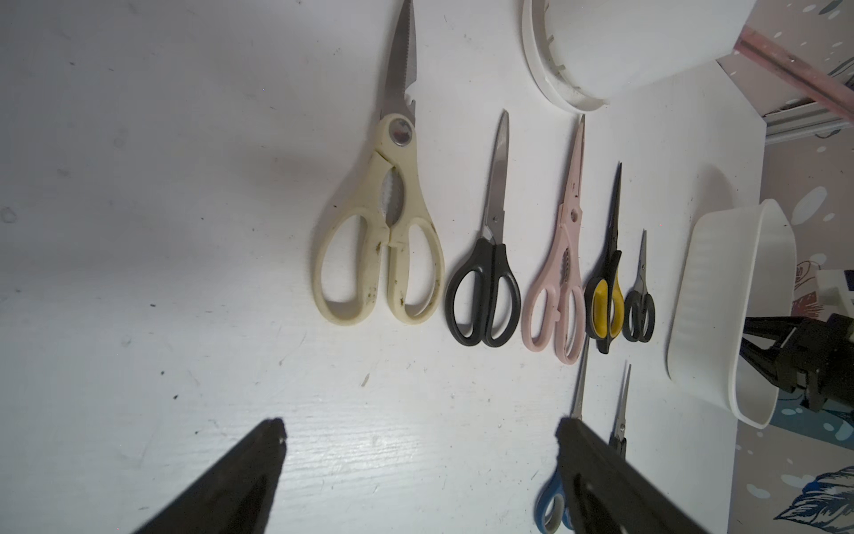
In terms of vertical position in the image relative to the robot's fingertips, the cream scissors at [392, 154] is further up.
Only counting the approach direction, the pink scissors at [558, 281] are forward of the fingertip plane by 17.0 centimetres.
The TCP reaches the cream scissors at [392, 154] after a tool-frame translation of 1.8 centimetres left, 6.0 centimetres up and 12.6 centimetres forward.
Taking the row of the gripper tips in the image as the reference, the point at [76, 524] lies below it.
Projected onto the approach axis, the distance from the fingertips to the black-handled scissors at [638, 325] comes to 20.1 centimetres.
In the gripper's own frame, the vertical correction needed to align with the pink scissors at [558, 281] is 4.8 centimetres down.
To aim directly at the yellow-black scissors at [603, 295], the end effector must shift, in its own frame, down.
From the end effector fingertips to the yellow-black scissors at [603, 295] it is 26.2 centimetres.
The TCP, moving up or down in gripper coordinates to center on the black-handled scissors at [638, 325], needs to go 11.9 centimetres down.
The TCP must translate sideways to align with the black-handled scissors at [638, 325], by 23.8 centimetres right.
